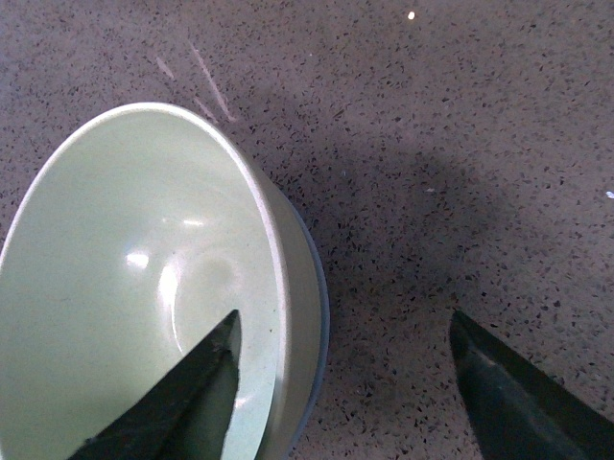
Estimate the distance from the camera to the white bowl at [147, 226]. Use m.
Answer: 0.179
